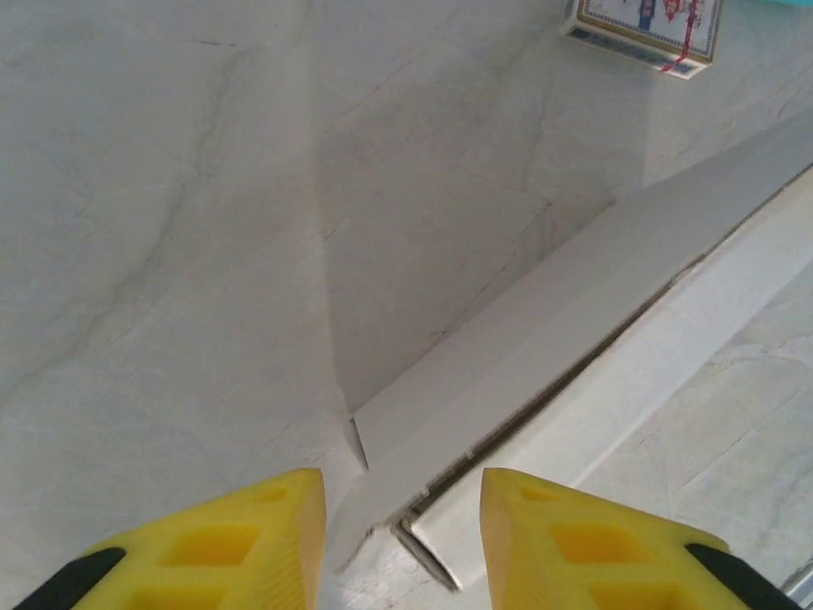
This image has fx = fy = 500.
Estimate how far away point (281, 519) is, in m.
0.07
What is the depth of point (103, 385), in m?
0.24
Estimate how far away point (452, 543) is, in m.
0.13
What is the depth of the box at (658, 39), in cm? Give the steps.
Real span ≈ 8.4 cm
Edges: (569, 39), (715, 39)
Apparent span = 715 - 569 = 146 px
Depth = focal length × real span / apparent span = 500 × 8.4 / 146 = 28.8 cm
